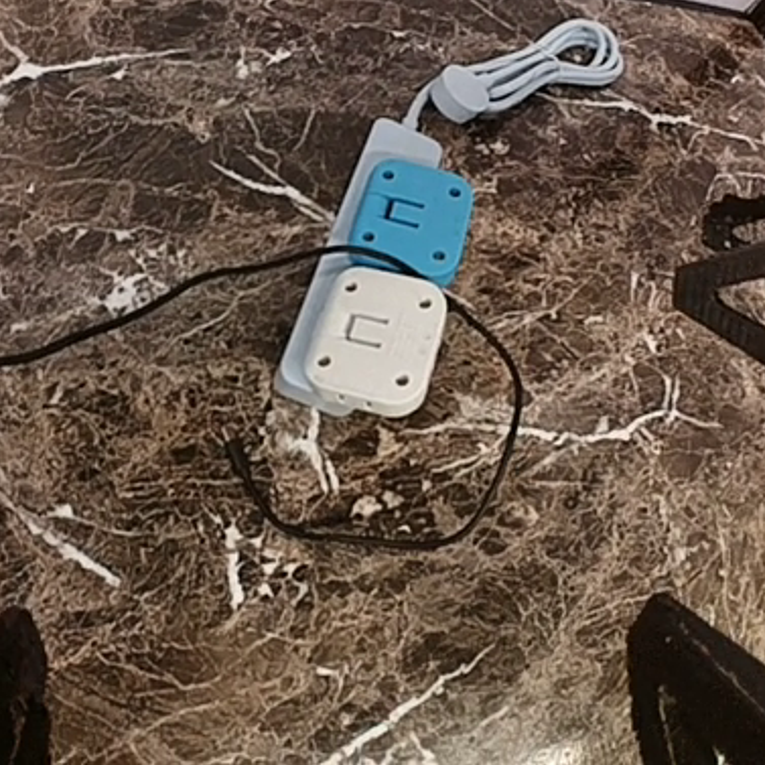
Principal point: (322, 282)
Question: xyz of the blue plug relative to the camera, in cm, axes x right, y down, z forward.
Answer: [4.7, -3.8, 35.1]

